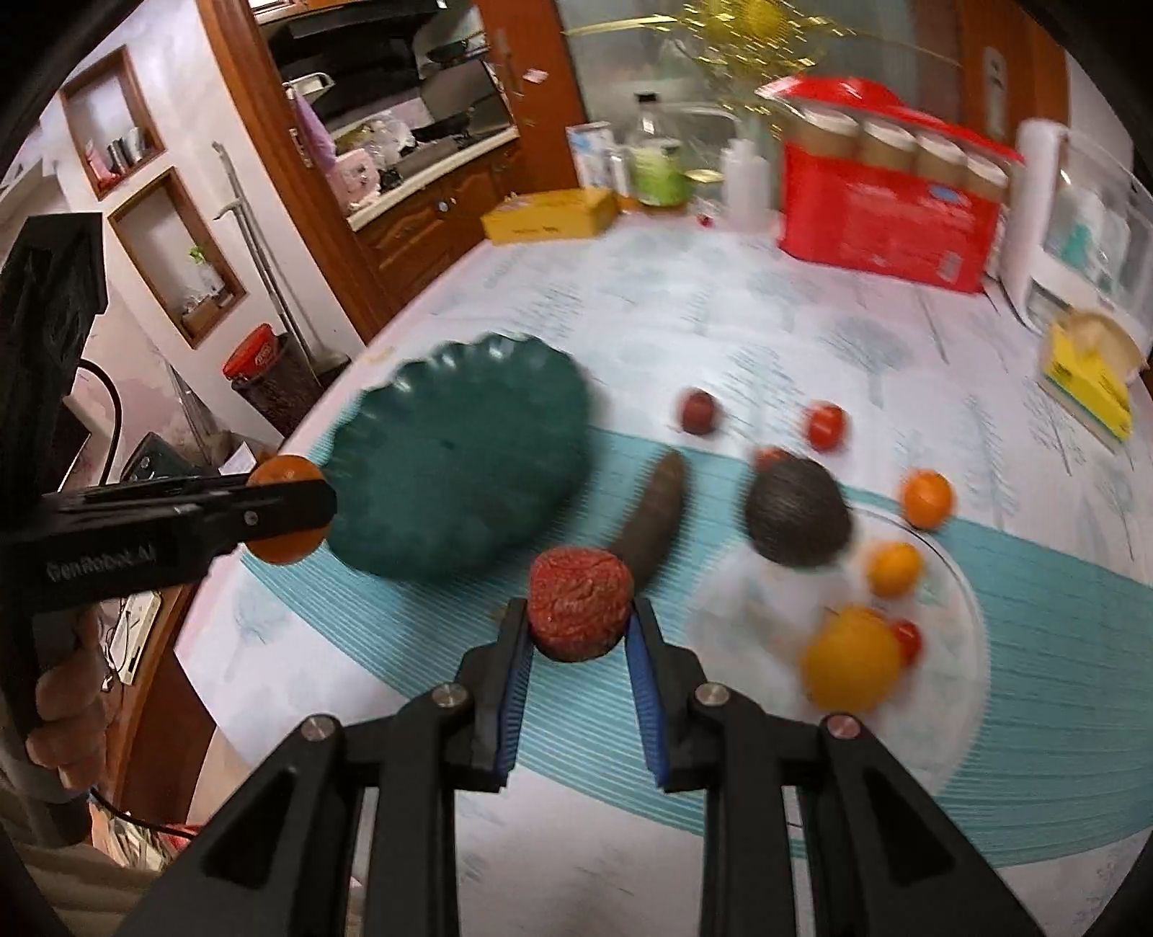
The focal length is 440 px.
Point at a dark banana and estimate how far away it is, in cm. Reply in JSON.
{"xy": [656, 516], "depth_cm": 23.9}
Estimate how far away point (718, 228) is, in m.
0.49
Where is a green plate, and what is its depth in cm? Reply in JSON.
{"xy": [469, 455], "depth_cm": 32.5}
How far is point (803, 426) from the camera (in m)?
0.28
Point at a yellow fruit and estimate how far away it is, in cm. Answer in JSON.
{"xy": [855, 660], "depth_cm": 15.7}
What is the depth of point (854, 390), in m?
0.29
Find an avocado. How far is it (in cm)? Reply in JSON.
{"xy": [797, 516], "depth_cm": 19.9}
